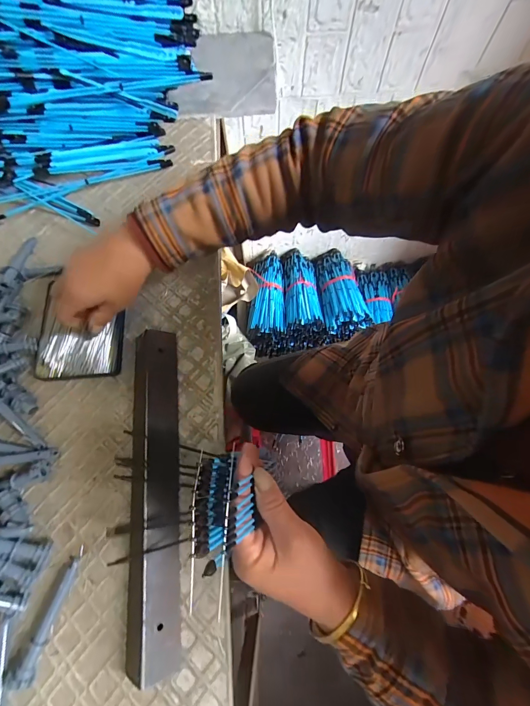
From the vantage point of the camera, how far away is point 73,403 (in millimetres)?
355

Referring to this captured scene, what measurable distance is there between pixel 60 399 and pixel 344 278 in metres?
0.874

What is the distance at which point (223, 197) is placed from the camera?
0.971ft

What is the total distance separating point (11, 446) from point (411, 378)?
399 mm

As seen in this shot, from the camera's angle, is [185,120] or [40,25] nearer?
[40,25]

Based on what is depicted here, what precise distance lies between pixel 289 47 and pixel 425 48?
243 mm

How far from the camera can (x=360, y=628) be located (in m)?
0.236

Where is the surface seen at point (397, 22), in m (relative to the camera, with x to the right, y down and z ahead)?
(0.221, -0.552, 0.528)

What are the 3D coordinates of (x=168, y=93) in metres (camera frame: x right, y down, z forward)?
(-0.143, -0.387, 0.471)

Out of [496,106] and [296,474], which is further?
[296,474]

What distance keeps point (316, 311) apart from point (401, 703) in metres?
0.848

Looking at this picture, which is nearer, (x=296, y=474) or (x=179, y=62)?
(x=179, y=62)

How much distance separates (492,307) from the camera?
0.634ft

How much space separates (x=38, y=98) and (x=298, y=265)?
76.0 centimetres

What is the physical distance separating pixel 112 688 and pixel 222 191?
0.452 m

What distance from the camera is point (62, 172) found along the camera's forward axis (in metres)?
0.440

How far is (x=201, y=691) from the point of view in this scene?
0.272 metres

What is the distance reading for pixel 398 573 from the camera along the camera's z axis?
0.423 m

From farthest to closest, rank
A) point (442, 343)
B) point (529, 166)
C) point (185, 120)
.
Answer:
point (185, 120) → point (442, 343) → point (529, 166)

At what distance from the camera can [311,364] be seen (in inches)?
22.84

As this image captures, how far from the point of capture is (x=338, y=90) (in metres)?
0.638

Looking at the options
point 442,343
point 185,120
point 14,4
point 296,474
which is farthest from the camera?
point 296,474

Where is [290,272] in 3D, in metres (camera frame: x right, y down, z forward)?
(0.085, -0.267, 1.052)
